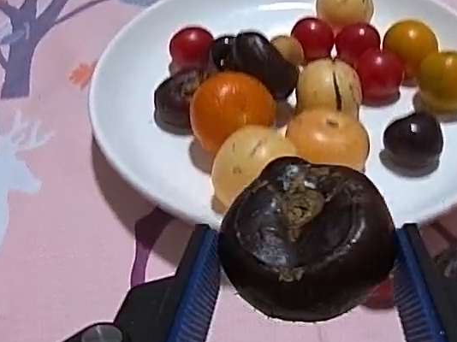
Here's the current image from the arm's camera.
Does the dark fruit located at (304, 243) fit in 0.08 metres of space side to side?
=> yep
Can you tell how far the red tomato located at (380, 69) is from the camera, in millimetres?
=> 321 millimetres
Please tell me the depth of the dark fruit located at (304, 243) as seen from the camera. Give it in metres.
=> 0.108 metres
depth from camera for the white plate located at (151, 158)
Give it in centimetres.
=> 28.4 centimetres
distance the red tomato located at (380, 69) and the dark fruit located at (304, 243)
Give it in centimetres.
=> 22.5 centimetres
